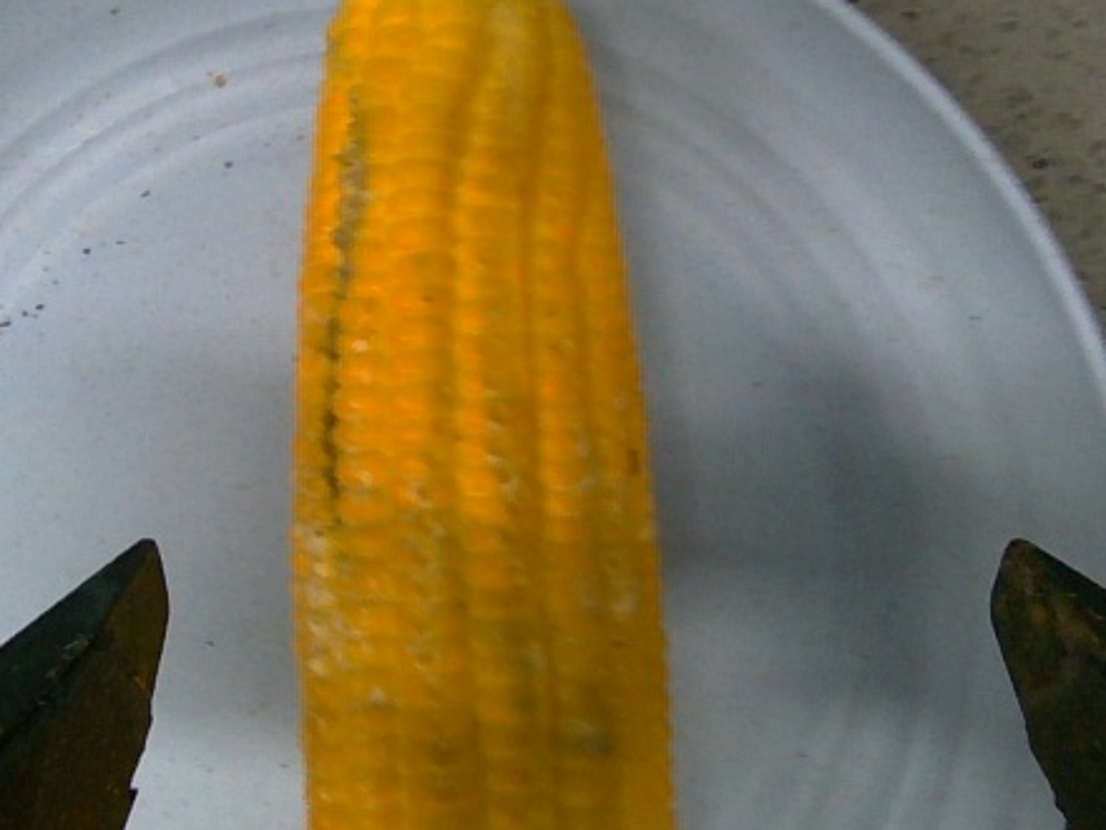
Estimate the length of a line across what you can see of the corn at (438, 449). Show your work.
Actual span ≈ 4.5 cm
Edge pixels: (298, 455), (645, 441)
Span in pixels = sqrt((645 - 298)^2 + (455 - 441)^2) = 347 px
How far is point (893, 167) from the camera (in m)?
0.15
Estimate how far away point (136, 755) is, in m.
0.07
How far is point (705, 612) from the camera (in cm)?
16.0
